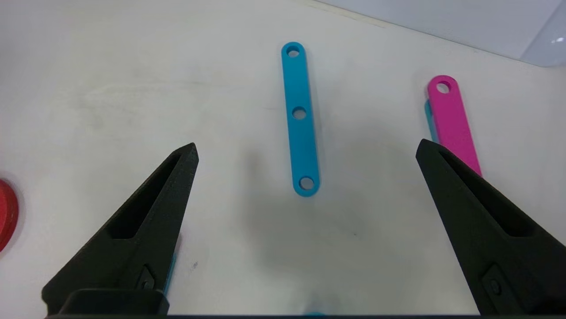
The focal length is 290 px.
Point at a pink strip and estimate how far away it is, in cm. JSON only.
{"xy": [447, 104], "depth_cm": 19.1}
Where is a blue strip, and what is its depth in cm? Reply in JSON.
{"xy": [295, 73], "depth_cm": 20.9}
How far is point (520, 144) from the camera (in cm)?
19.6
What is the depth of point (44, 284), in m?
0.188
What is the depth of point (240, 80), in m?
0.222
